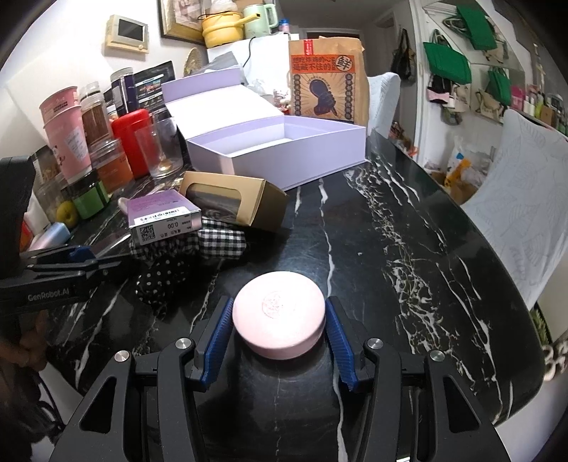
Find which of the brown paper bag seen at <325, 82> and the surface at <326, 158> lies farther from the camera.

The brown paper bag seen at <325, 82>.

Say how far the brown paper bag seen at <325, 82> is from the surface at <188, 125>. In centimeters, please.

It's about 28.7 cm.

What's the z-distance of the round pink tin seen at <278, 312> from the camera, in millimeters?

It's roughly 106 mm from the lens.

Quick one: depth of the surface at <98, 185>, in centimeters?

Looks like 28.9 cm.

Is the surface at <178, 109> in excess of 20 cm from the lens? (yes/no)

Yes

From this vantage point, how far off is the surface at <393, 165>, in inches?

It's 11.9 in away.

